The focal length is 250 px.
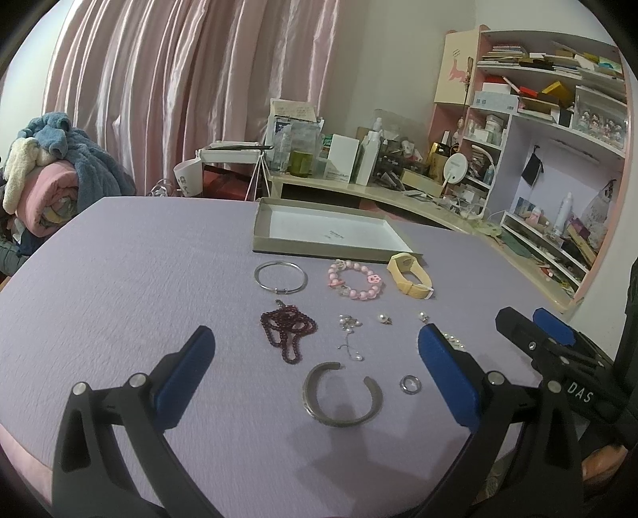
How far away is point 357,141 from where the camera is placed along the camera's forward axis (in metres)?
0.872

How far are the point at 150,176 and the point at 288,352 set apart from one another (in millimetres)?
1163

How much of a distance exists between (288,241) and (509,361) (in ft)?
1.234

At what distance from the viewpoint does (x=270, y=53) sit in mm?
841

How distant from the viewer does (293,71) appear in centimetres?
91.9

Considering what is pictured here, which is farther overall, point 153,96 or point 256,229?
point 153,96

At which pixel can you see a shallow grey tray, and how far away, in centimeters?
[319, 250], 37.7 centimeters

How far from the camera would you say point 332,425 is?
6.48 inches

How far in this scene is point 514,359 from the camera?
0.250 meters

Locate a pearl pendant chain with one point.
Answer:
[350,323]

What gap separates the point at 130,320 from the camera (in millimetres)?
201

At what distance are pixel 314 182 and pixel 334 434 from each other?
32.19 inches

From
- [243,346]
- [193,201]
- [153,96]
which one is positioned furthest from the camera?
[153,96]

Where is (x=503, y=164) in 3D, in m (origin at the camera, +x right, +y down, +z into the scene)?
(0.837, -0.433, 0.809)

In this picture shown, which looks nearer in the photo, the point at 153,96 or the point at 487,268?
the point at 487,268

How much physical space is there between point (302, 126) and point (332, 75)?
0.381 meters

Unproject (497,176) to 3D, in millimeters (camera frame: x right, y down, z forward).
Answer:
(798, -376, 831)

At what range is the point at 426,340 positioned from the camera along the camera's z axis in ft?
0.333

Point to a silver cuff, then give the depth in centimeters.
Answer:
[319, 411], 17.5 centimeters

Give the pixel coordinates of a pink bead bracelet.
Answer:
(369, 295)

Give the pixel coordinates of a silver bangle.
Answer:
(281, 290)

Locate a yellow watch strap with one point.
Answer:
[411,281]

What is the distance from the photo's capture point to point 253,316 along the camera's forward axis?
0.835 feet
